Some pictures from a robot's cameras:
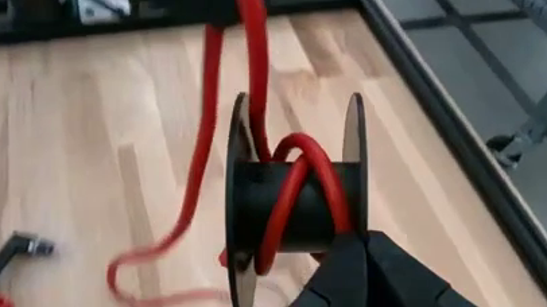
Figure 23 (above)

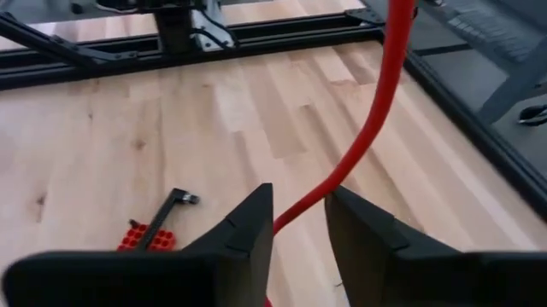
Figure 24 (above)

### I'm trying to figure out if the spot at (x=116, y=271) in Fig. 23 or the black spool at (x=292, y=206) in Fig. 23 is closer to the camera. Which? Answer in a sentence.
Out of the spot at (x=116, y=271) in Fig. 23 and the black spool at (x=292, y=206) in Fig. 23, closest to the camera is the black spool at (x=292, y=206) in Fig. 23.

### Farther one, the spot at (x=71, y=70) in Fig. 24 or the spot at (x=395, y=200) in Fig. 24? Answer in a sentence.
Measured from the camera, the farther of the spot at (x=71, y=70) in Fig. 24 and the spot at (x=395, y=200) in Fig. 24 is the spot at (x=71, y=70) in Fig. 24.

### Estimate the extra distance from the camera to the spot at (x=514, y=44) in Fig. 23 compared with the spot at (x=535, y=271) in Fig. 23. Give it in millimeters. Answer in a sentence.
The spot at (x=514, y=44) in Fig. 23 is more remote from the camera than the spot at (x=535, y=271) in Fig. 23 by 1530mm.

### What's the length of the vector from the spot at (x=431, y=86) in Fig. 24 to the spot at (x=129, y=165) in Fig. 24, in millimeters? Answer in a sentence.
The segment joining the spot at (x=431, y=86) in Fig. 24 and the spot at (x=129, y=165) in Fig. 24 has a length of 453mm.

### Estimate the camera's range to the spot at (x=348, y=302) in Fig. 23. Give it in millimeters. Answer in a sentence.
The camera is separated from the spot at (x=348, y=302) in Fig. 23 by 66mm.

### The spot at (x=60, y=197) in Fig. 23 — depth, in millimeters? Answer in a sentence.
The depth at the spot at (x=60, y=197) in Fig. 23 is 383mm.

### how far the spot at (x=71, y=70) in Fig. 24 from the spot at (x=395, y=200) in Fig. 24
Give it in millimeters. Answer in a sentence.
Between the spot at (x=71, y=70) in Fig. 24 and the spot at (x=395, y=200) in Fig. 24, the distance is 491mm.

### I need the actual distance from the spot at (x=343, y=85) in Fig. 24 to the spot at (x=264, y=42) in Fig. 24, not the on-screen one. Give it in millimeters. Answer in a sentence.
A straight line from the spot at (x=343, y=85) in Fig. 24 to the spot at (x=264, y=42) in Fig. 24 would be 158mm long.

